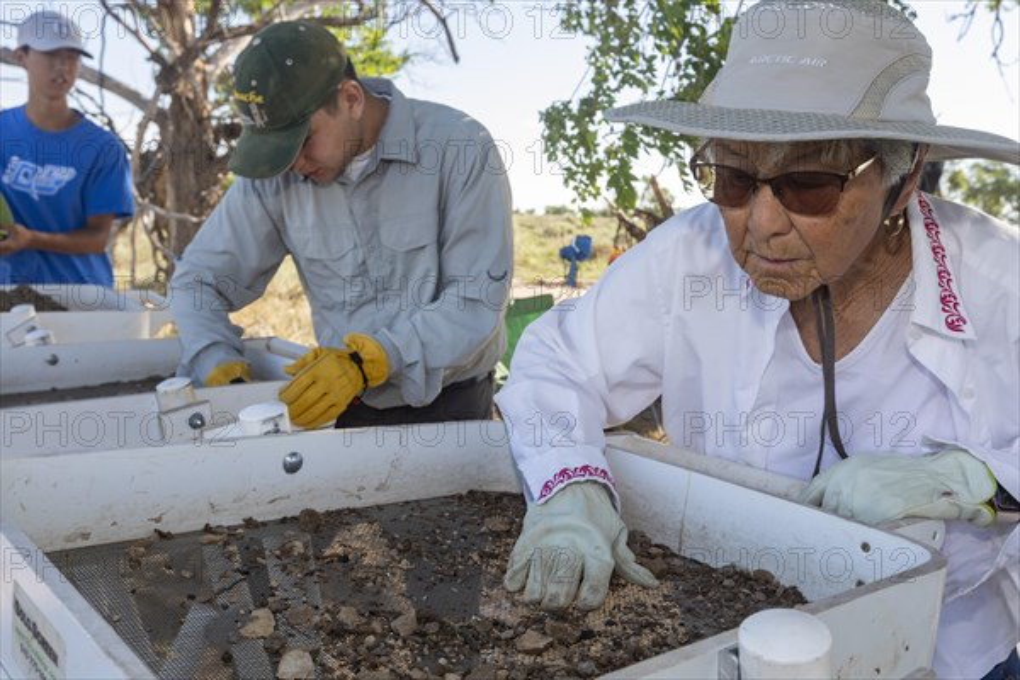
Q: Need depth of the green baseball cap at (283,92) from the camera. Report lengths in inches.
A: 78.9 in
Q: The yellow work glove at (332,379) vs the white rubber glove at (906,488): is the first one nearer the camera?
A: no
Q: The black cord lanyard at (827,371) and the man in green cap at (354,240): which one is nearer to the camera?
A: the black cord lanyard
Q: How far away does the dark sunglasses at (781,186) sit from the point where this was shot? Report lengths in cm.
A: 143.4 cm
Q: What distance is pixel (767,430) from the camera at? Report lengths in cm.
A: 157.6 cm
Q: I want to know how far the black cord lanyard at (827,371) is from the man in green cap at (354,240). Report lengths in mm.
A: 874 mm
